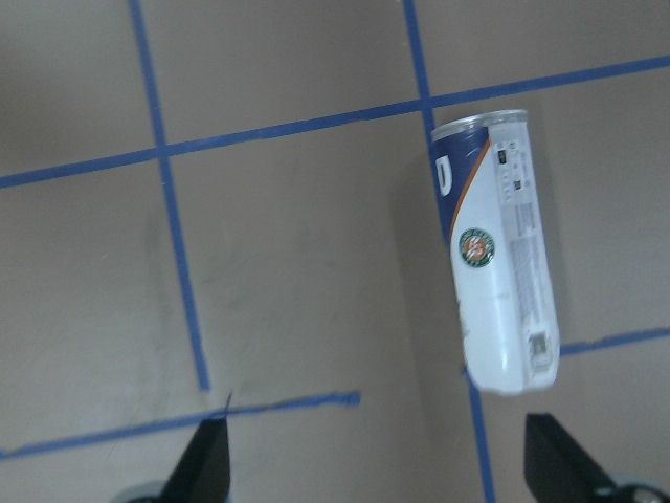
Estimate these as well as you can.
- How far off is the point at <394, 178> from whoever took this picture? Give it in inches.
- ~17.2 inches
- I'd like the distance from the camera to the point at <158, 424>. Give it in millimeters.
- ~439 millimeters
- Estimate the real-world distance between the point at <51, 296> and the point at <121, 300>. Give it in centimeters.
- ~6.3 centimeters
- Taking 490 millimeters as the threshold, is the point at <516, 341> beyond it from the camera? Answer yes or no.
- no
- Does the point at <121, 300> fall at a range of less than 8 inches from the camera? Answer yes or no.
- no
